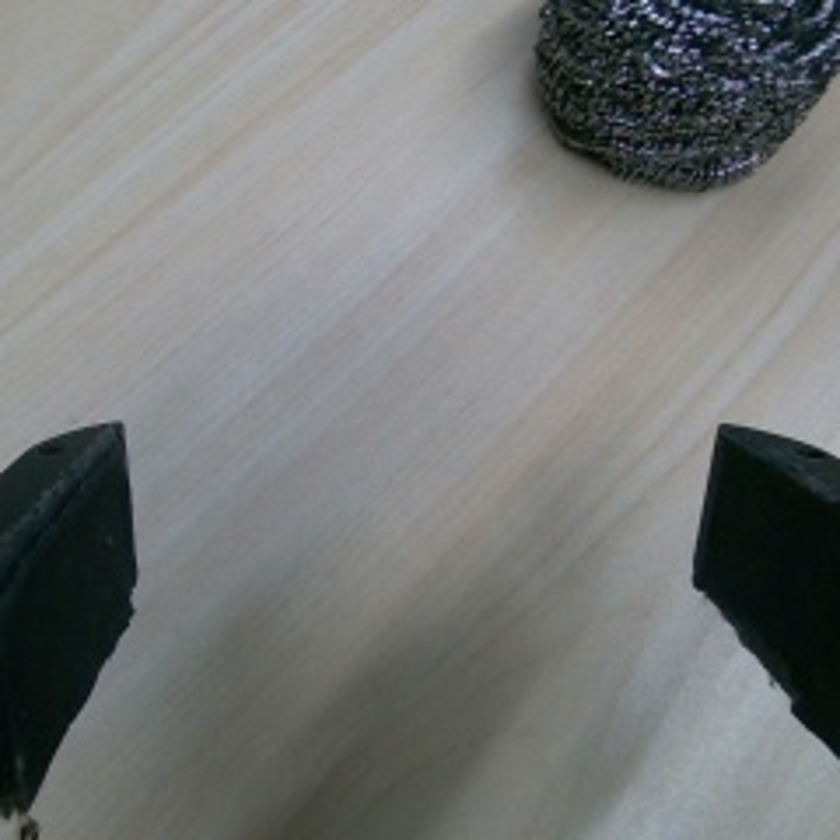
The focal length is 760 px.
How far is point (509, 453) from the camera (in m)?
0.143
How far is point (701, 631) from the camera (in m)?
0.133
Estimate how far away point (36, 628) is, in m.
0.071
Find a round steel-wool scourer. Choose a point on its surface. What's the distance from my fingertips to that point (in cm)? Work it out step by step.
Where the fingertips would meet: at (415, 470), depth ≈ 11.4 cm
Round steel-wool scourer: at (680, 78), depth ≈ 13.5 cm
Forward = object depth − fingertip depth = 13.5 − 11.4 = 2.1 cm
Right of the fingertips ≈ 4.9 cm
Down from the fingertips ≈ -6.8 cm
Straight-line distance = √(forward² + right² + down²) = √(2.1² + 4.9² + (-6.8)²) = 8.6 cm
